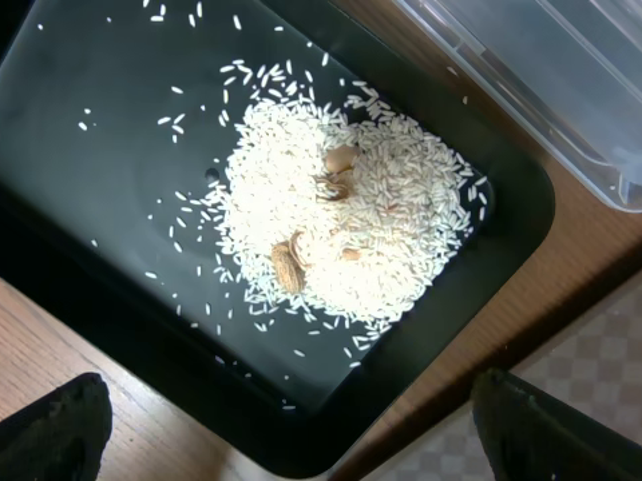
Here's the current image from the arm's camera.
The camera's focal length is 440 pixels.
how far do the fingers have to go forward to get to the black tray at (48,186)
I need it in centimetres. No need to be exact. Answer: ~16 centimeters
How far left or right of the fingertips is the black tray at (48,186)? I need it in centimetres. No need to be exact. Answer: left: 13 centimeters
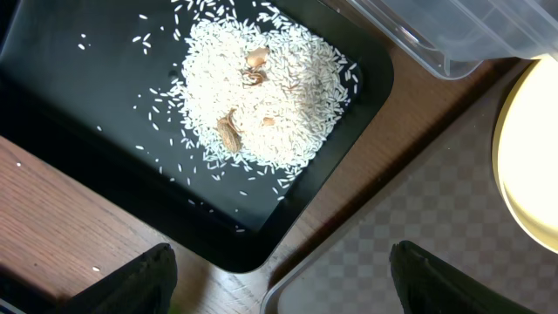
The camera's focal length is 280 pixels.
how far do the fingers have to go forward to get to the black tray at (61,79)
I need it in centimetres. No need to be exact. Answer: ~16 centimeters
How far left or right of the fingertips is the black tray? I need it in centimetres. No need to be exact. Answer: left: 17 centimeters
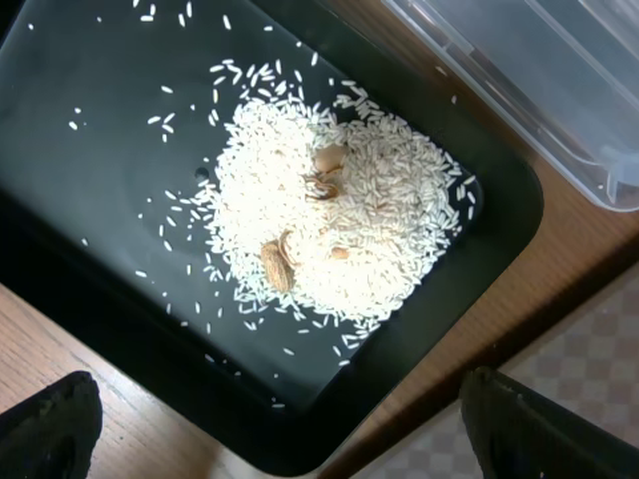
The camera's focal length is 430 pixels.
how far do the fingers have to go forward to get to the black tray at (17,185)
I need it in centimetres. No need to be exact. Answer: ~16 centimeters
How far left or right of the fingertips is the black tray? I need it in centimetres. No need to be exact. Answer: left: 14 centimeters
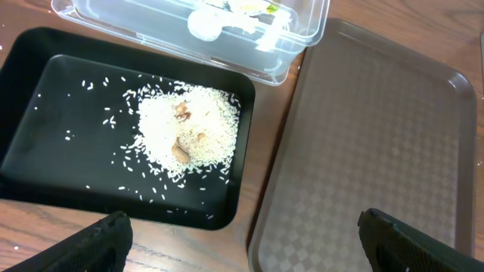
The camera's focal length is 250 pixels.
how far do the fingers have to go forward to get to the black tray at (51,165)
I need it in centimetres. No need to be exact. Answer: ~16 centimeters
How far left or right of the fingertips is the black tray at (51,165)? I need it in centimetres. No need to be exact. Answer: left: 22 centimeters
